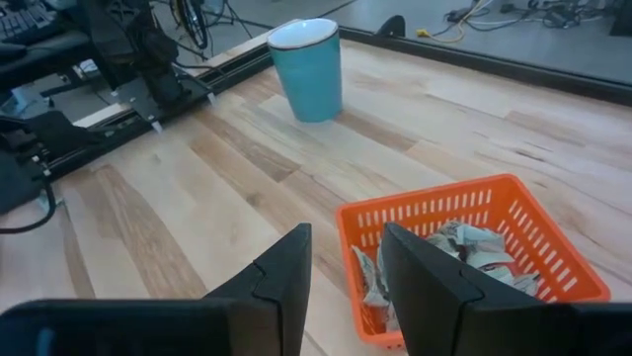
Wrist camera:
The depth of the pale blue mug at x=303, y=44 is 393 mm.
The z-distance from the camera to the orange bin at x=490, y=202 is 279 mm.
The arm's lateral step to align the jaws with the orange bin is 140 mm right.
The left-right offset of the pale blue mug with respect to the end effector is 28 mm left.
